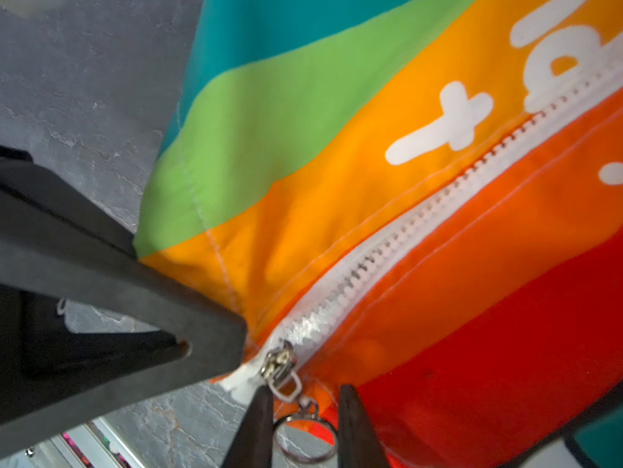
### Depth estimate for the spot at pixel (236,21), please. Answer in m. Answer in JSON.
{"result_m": 0.084}

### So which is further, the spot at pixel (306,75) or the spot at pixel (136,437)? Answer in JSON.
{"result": "spot at pixel (136,437)"}

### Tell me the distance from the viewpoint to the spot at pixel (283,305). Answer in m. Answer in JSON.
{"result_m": 0.099}

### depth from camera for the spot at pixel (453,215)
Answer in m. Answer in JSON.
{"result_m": 0.106}

